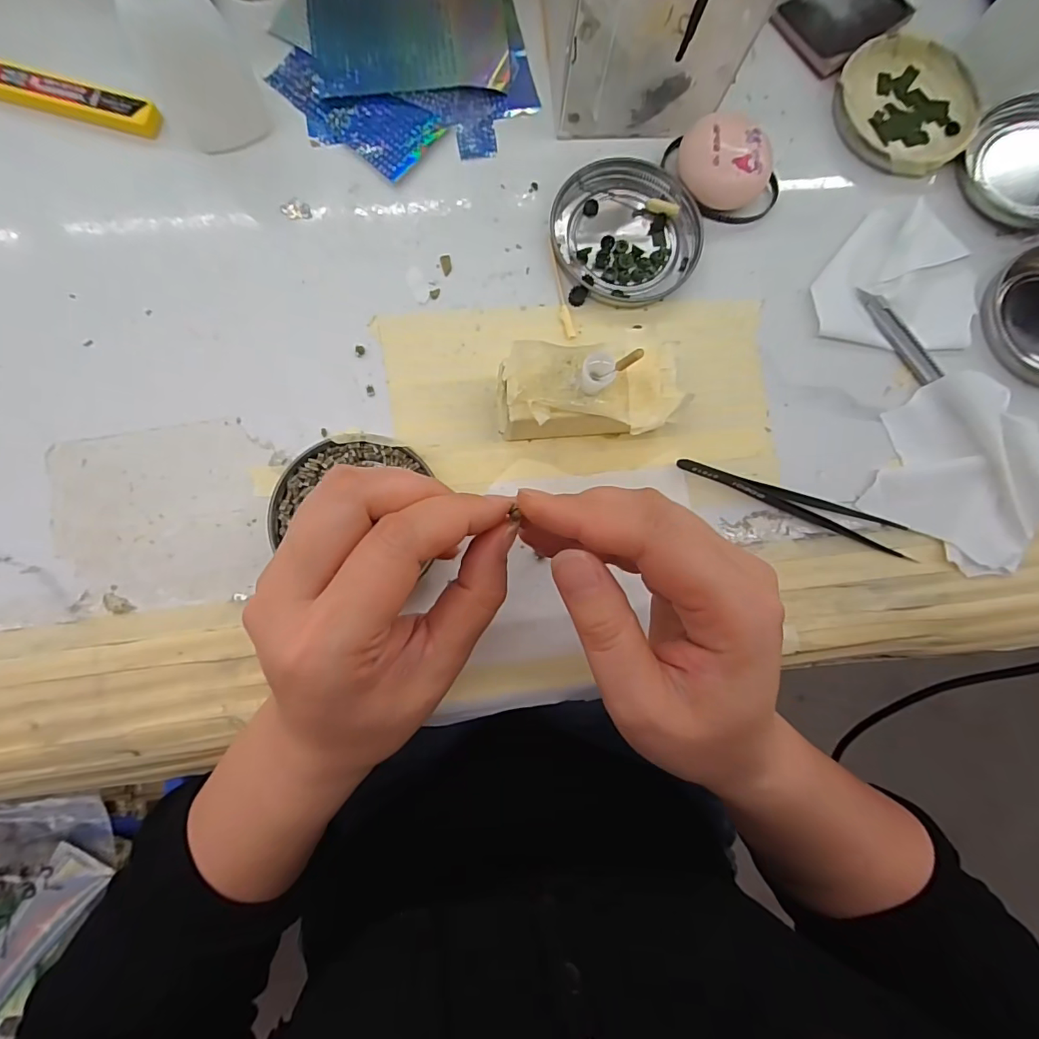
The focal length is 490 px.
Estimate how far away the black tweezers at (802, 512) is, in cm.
25.2
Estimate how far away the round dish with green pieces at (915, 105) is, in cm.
28.1
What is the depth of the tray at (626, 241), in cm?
26.3
